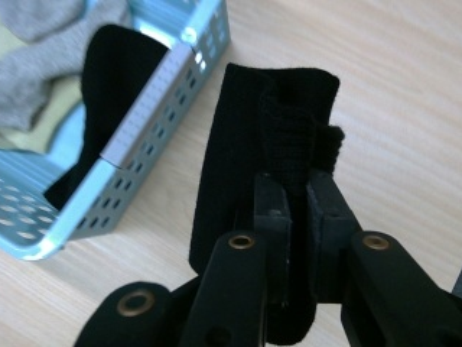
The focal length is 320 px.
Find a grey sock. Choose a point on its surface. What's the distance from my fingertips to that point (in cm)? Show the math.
Where the fingertips would meet: pixel (288, 191), depth ≈ 11.2 cm
Grey sock: pixel (33, 18), depth ≈ 25.9 cm
Forward = object depth − fingertip depth = 25.9 − 11.2 = 14.7 cm
Right of the fingertips ≈ -20.0 cm
Down from the fingertips ≈ -13.5 cm
Total distance = √(forward² + right² + down²) = √(14.7² + (-20.0)² + (-13.5)²) = 28.3 cm
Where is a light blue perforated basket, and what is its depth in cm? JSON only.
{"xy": [6, 211], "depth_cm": 18.9}
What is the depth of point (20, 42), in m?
0.260
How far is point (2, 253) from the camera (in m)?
0.242
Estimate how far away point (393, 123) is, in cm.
25.4
